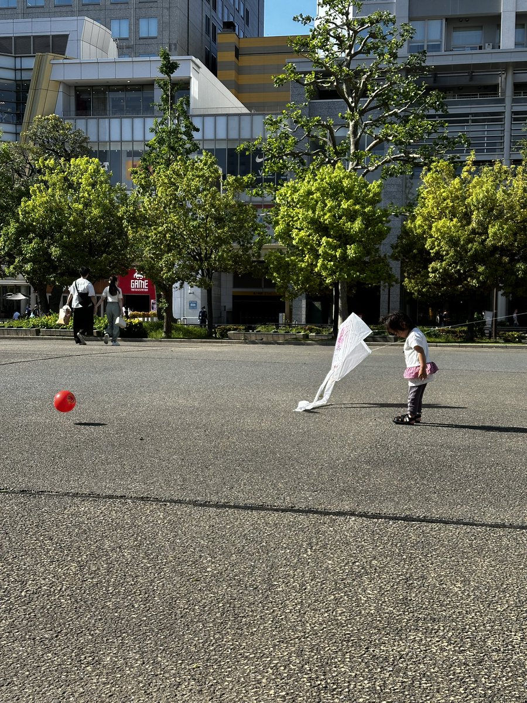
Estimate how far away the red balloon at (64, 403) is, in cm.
778.1
